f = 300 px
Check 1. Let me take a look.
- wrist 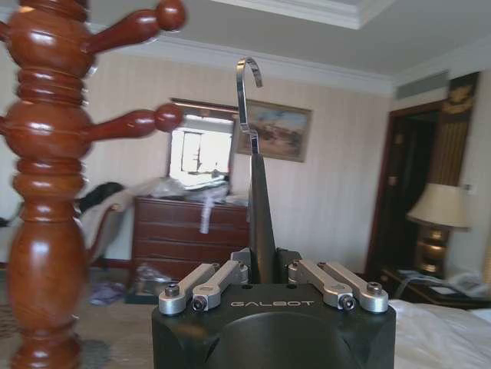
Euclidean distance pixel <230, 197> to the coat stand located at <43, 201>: 2.76 m
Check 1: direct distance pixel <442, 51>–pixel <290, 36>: 1.38 m
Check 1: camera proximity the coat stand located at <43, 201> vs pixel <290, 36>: The coat stand located at <43, 201>
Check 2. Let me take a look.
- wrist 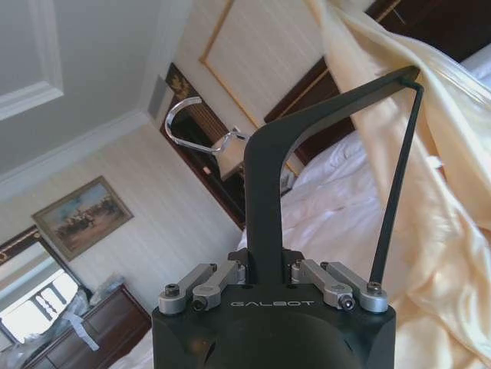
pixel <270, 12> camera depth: 2.06 m
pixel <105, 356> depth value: 2.62 m
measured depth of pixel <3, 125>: 2.48 m
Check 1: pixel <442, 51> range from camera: 2.72 m
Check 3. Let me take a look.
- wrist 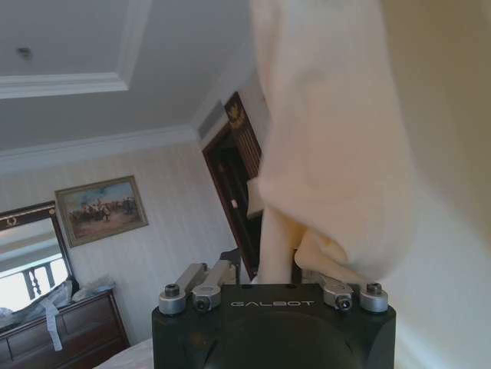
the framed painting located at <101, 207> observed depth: 3.29 m
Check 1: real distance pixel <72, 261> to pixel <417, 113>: 3.53 m
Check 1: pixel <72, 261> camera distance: 0.35 m
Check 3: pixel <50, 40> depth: 2.09 m
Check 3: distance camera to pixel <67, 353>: 2.40 m
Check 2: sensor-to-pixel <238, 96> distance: 2.72 m
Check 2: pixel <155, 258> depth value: 3.53 m
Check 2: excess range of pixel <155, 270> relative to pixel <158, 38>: 0.56 m
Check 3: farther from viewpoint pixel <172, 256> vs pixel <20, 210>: Pixel <172, 256>
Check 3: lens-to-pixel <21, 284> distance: 2.73 m
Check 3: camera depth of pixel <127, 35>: 2.27 m
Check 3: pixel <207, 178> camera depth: 4.02 m
